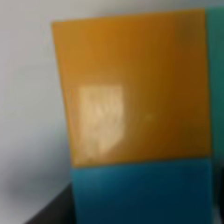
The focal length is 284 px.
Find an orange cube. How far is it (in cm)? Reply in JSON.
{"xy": [135, 83], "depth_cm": 8.6}
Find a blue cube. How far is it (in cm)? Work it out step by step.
Location: (142, 191)
Endpoints: (72, 191), (212, 191)
Size in the image = 212 - 72 = 140 px
Actual size ~ 4.6 cm
Depth = focal length * actual size / size in the image = 284 * 4.6 / 140 = 9.3 cm
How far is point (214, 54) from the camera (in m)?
0.088
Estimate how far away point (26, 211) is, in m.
0.087
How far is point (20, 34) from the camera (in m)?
0.117
